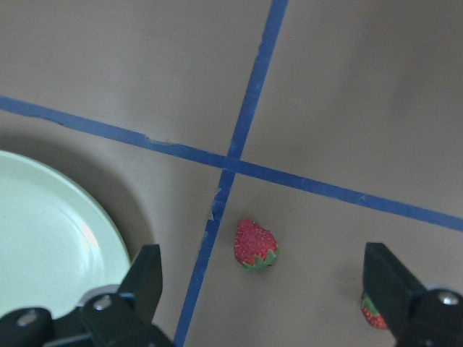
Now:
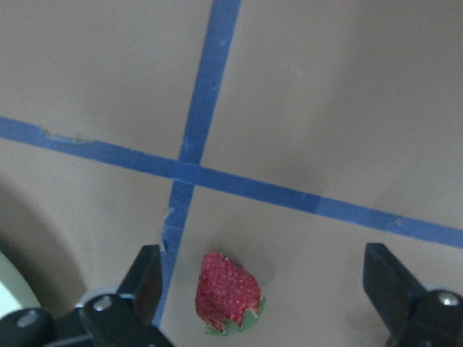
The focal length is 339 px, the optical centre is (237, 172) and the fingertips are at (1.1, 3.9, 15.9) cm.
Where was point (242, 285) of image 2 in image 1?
[265, 236]
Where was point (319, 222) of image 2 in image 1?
[313, 198]
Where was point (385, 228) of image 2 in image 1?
[355, 202]
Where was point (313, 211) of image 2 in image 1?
[309, 190]
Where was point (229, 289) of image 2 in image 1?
[257, 237]
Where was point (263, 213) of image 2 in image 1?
[278, 192]
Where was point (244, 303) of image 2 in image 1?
[267, 246]
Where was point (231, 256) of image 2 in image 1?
[256, 221]
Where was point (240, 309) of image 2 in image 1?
[264, 249]
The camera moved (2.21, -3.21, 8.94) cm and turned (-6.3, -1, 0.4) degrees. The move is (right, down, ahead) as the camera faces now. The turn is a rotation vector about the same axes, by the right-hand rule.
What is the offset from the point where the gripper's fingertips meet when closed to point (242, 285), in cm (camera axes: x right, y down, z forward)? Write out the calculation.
Match in image 1: (265, 236)
Lens distortion: small
With the camera's turn undone = (265, 236) rotated by (6.3, 1, -0.4) degrees = (271, 198)
Parallax in y = 198 - 285 = -87 px
Pixels from centre = 198 - 172 = 26 px
Depth = (focal length * move down - pixels from centre * move ahead) / parallax = (339 * (-3.21) - 26 * 8.94) / (-87) = (-1088.19 - 232.44) / (-87) = -1320.63 / (-87) = 15.2 cm
Right of the camera = (x - centre x) * depth / focal length = (242 - 237) * 15.2 / 339 = 0.2 cm
Down from the camera = (y - centre y) * depth / focal length = (285 - 172) * 15.2 / 339 = 5.1 cm
From the fingertips = (right, down, depth) - fingertips = (0.2, 5.1, 15.2) - (1.1, 3.9, 15.9) = (-0.9, 1.2, -0.7) cm
Between the fingers? maybe
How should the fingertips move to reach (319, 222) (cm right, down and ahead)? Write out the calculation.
Match in image 1: (313, 198)
Lens distortion: small
With the camera's turn undone = (313, 198) rotated by (6.3, 1, -0.4) degrees = (319, 160)
Parallax in y = 160 - 222 = -62 px
Pixels from centre = 160 - 172 = -12 px
Depth = (focal length * move down - pixels from centre * move ahead) / parallax = (339 * (-3.21) - (-12) * 8.94) / (-62) = (-1088.19 - (-107.28)) / (-62) = -980.91 / (-62) = 15.8 cm
Right of the camera = (x - centre x) * depth / focal length = (319 - 237) * 15.8 / 339 = 3.8 cm
Down from the camera = (y - centre y) * depth / focal length = (222 - 172) * 15.8 / 339 = 2.3 cm
From the fingertips = (right, down, depth) - fingertips = (3.8, 2.3, 15.8) - (1.1, 3.9, 15.9) = (2.7, -1.6, -0.1) cm
Between the fingers? maybe
